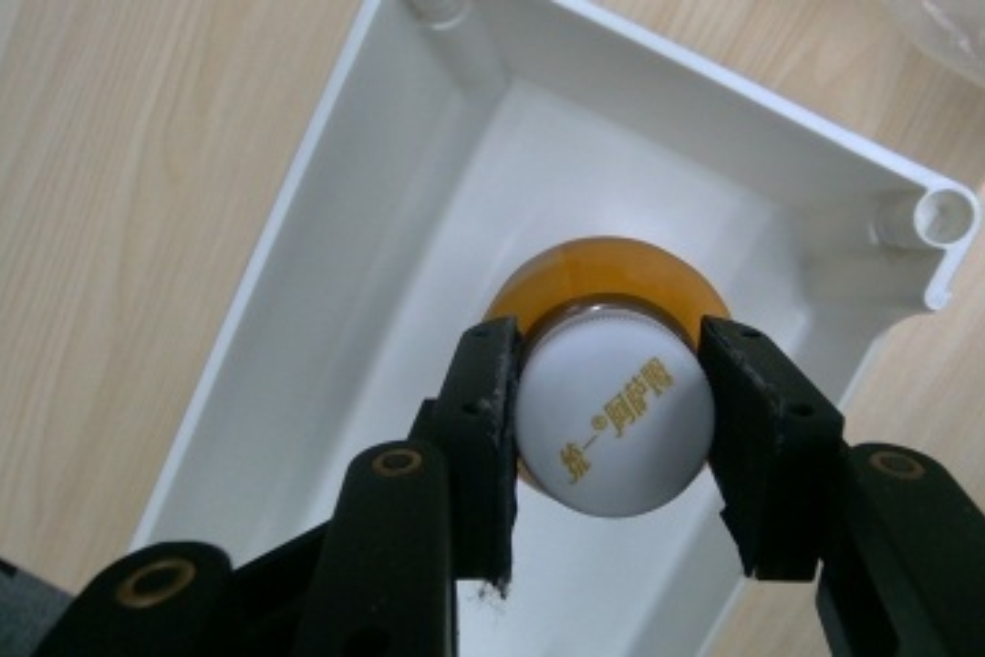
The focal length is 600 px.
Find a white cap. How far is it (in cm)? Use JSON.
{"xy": [616, 409], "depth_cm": 9.0}
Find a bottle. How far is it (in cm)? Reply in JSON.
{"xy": [595, 354], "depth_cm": 9.0}
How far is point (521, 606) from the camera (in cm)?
27.6
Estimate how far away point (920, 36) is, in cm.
18.4
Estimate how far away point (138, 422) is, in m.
0.28
